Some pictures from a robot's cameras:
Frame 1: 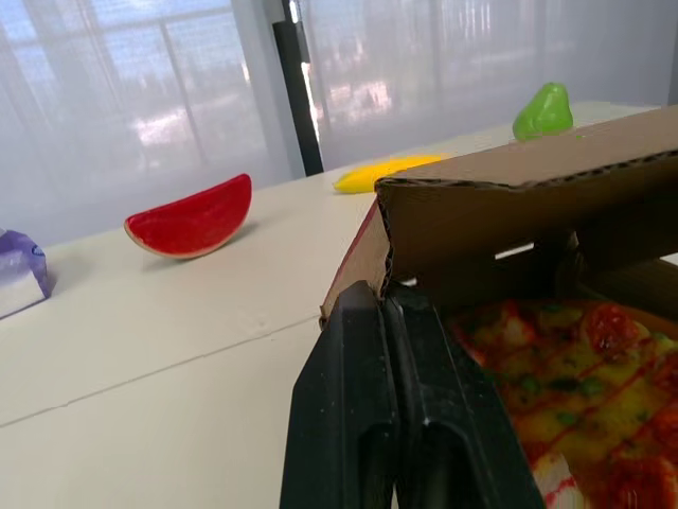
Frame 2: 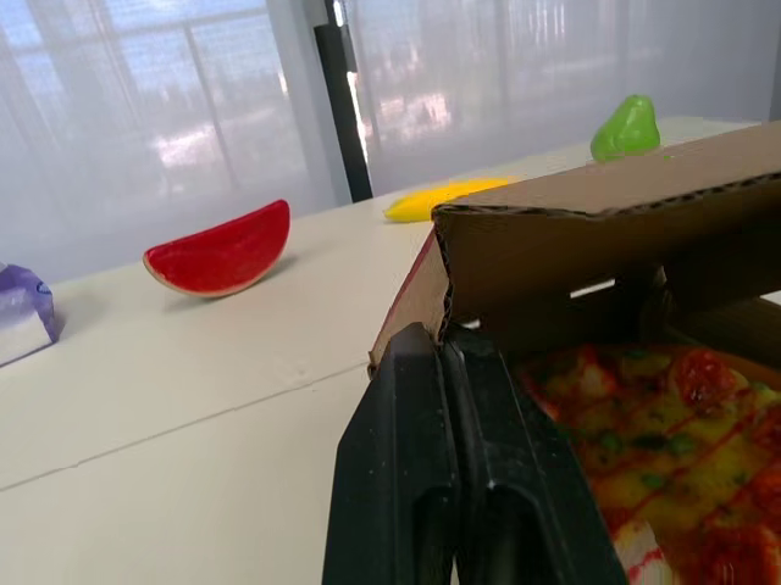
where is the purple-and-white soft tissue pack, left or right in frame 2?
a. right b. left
b

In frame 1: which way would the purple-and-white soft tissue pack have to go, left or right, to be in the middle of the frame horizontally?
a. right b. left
a

